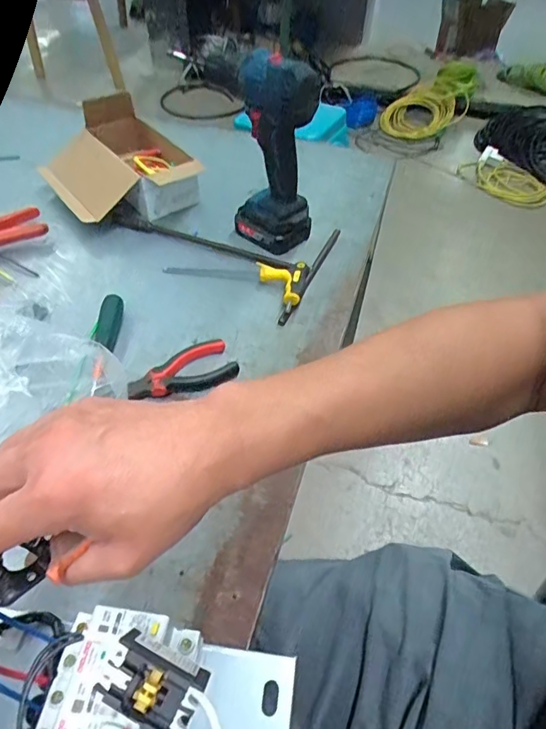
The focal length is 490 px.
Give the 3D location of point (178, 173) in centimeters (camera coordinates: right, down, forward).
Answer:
(-13.2, -26.7, 69.2)

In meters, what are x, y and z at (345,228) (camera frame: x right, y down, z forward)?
(0.105, -0.197, 0.713)

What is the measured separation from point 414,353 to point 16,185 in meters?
0.730

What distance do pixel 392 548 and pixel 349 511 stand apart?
1.930 feet

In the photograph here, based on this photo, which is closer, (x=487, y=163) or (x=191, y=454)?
(x=191, y=454)

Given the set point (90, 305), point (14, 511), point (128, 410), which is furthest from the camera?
point (90, 305)

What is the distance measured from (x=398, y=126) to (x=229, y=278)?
6.965 feet

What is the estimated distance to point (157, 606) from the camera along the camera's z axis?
365 mm

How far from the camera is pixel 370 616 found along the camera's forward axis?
45.7cm

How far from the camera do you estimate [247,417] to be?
0.904 feet

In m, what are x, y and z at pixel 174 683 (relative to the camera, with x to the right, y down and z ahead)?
(-0.047, 0.152, 0.236)

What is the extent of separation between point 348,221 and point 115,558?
0.596 m

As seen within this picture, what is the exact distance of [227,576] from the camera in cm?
37.9

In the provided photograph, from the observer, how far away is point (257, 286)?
1.964 ft

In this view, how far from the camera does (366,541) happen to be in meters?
1.067

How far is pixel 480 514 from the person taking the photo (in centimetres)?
106.2

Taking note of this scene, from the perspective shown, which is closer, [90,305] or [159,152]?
[90,305]

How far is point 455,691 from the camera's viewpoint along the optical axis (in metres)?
0.385

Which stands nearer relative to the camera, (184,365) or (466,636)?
(466,636)

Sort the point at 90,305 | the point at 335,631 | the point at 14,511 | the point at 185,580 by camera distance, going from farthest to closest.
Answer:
the point at 90,305 > the point at 335,631 > the point at 185,580 > the point at 14,511

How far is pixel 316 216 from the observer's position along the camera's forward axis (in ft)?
2.417

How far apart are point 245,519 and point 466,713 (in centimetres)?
21.9

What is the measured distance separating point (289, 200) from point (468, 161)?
6.393 feet
